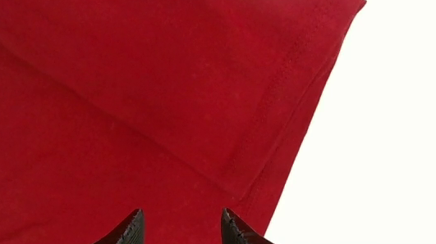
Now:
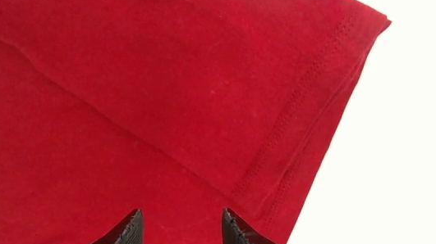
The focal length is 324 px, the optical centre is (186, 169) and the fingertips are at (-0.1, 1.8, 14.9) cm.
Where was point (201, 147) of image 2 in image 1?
[184, 131]
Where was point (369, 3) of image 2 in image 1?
out of view
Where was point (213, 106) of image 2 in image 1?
[196, 90]
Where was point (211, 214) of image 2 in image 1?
[190, 199]
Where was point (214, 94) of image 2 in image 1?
[197, 78]
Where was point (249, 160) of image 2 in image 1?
[233, 143]
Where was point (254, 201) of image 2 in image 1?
[240, 185]
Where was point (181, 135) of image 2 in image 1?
[163, 118]
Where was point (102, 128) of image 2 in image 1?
[80, 112]
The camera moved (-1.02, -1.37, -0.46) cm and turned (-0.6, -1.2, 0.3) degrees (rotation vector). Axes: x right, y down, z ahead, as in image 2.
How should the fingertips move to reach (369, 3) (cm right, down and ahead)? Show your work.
Same point in image 1: out of view, so can't triangulate
Depth by eye ≈ 20.8 cm
Right of the camera ≈ 11.9 cm
Down from the camera ≈ -10.9 cm
Offset = (right, down, depth) - fingertips = (11.9, -10.9, 20.8) - (-0.1, 1.8, 14.9) = (12.0, -12.7, 5.9) cm
Would the fingertips close on that exact spot? no
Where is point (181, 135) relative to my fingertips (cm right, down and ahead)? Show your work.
Same point in image 1: (163, 118)
Lens distortion: small
Without the rotation = (163, 118) rotated by (0.6, 1.2, -0.3) degrees = (170, 115)
Disparity in y = 115 - 135 = -20 px
Pixels from centre = 115 - 169 = -54 px
Depth = (focal length × move down - pixels from centre × move ahead) / disparity = (324 × (-1.37) - (-54) × (-0.46)) / (-20) = (-443.88 - 24.84) / (-20) = -468.72 / (-20) = 23.4 cm
Right of the camera = (x - centre x) × depth / focal length = (181 - 186) × 23.4 / 324 = -0.4 cm
Down from the camera = (y - centre y) × depth / focal length = (135 - 169) × 23.4 / 324 = -2.5 cm
Offset = (right, down, depth) - fingertips = (-0.4, -2.5, 23.4) - (-0.1, 1.8, 14.9) = (-0.3, -4.3, 8.5) cm
Would the fingertips close on that exact spot? no
